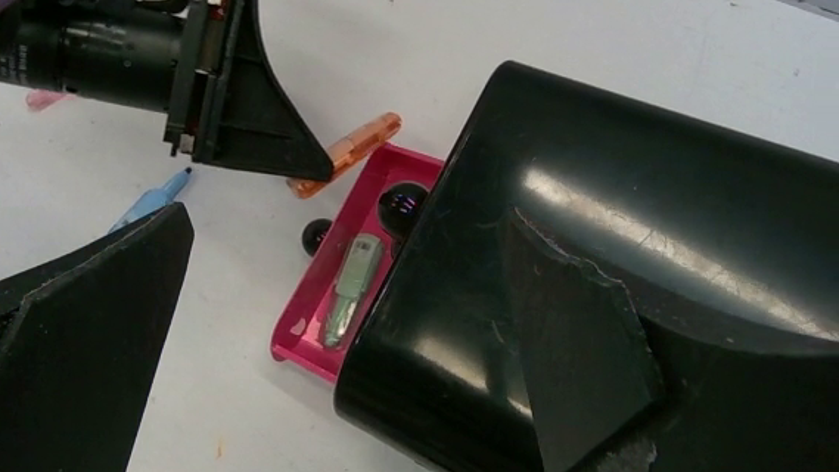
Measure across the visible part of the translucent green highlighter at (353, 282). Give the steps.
Actual size ≈ 8.4 cm
Edge pixels: (329, 347), (371, 235)
Apparent size = √((371 - 329)² + (347 - 235)²) = 120 px
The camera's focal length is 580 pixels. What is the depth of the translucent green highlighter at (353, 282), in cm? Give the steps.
Distance from the camera = focal length · actual size / apparent size = 580 · 8.4 / 120 = 40.6 cm
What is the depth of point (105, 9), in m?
0.295
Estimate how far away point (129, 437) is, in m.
0.115
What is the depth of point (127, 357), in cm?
11.3
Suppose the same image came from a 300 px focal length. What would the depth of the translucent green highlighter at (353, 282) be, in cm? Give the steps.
Distance from the camera = focal length · actual size / apparent size = 300 · 8.4 / 120 = 21.0 cm
